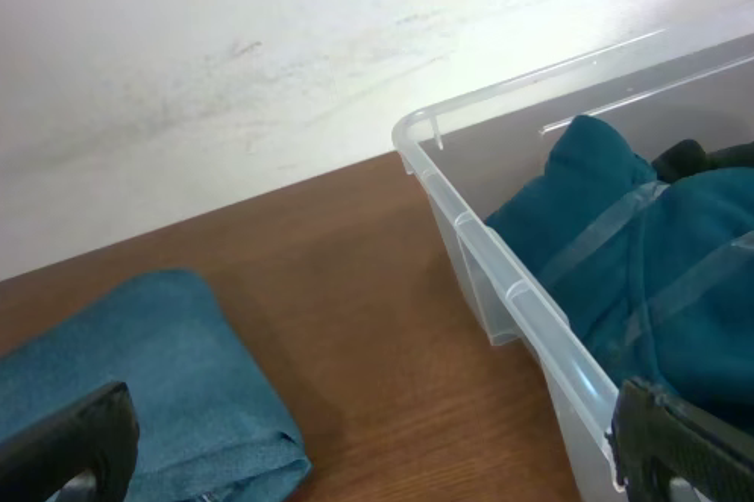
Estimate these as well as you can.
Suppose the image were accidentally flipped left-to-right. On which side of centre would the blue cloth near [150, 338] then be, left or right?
right

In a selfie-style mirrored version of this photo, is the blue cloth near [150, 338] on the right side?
yes

